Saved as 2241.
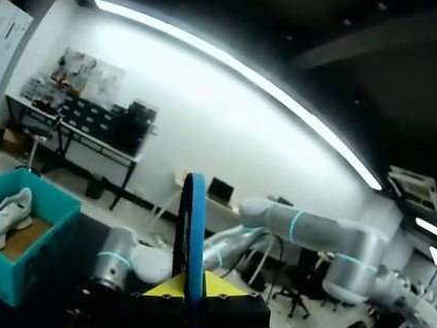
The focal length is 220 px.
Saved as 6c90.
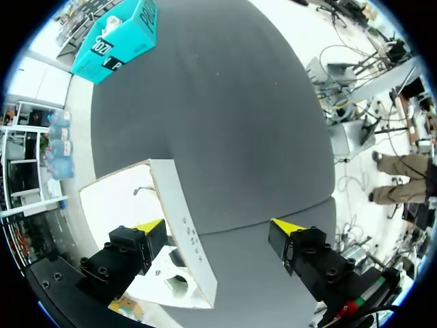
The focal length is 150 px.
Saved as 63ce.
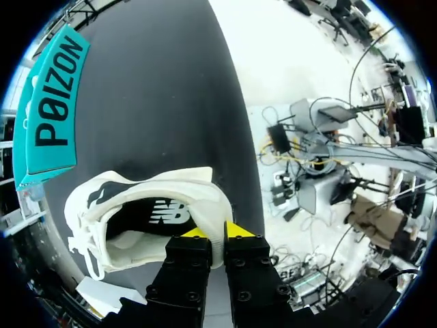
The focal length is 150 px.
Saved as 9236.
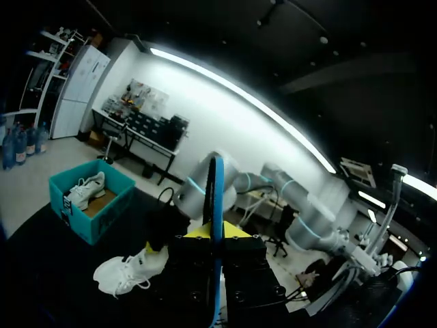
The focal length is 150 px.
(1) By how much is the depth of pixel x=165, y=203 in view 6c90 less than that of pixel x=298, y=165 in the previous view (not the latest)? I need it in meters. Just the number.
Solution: 0.70
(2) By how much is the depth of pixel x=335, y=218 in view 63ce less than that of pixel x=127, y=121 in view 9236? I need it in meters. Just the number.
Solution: 1.25
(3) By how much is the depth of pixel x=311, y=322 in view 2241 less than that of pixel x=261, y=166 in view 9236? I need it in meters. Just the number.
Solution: 1.05
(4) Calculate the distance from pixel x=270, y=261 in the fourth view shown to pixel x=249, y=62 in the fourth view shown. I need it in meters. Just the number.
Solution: 4.05
